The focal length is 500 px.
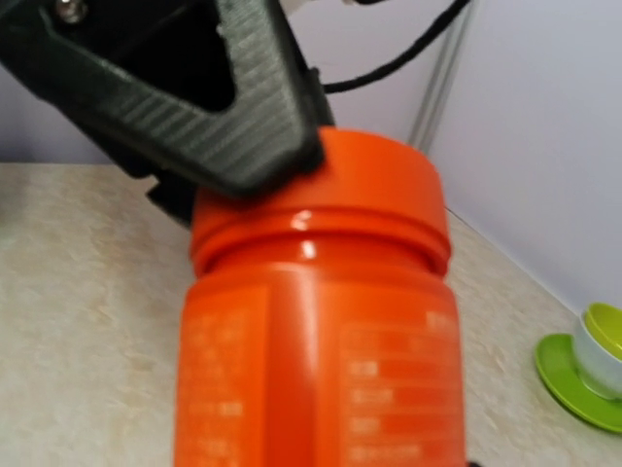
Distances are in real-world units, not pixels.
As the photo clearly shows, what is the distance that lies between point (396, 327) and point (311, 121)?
0.107 feet

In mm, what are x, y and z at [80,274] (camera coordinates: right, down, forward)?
(-217, 39, 450)

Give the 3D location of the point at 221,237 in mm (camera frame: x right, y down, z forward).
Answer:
(-13, 1, 78)

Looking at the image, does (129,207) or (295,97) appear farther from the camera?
(129,207)

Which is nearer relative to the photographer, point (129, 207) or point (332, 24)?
point (129, 207)

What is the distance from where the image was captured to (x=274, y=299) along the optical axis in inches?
2.67

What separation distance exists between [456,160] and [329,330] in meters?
0.877

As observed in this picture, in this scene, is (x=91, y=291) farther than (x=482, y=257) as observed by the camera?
No

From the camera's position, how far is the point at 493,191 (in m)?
0.807

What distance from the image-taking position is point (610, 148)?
2.025ft

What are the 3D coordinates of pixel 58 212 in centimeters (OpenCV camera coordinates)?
(-28.4, -2.4, 53.4)

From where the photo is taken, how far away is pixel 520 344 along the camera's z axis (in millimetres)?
534

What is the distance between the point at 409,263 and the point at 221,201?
0.032 meters

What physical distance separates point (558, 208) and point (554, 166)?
6.4 cm

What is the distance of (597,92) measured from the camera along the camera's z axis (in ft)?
2.074

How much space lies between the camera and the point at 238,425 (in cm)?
6.3

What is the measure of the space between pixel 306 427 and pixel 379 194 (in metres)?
0.035

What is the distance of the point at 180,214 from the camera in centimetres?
15.3

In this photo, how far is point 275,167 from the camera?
2.82 inches

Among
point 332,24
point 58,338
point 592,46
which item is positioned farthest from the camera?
point 332,24

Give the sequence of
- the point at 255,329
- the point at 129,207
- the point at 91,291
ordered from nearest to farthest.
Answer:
the point at 255,329, the point at 91,291, the point at 129,207

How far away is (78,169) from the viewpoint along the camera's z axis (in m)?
0.637

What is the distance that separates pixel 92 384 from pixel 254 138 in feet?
1.101
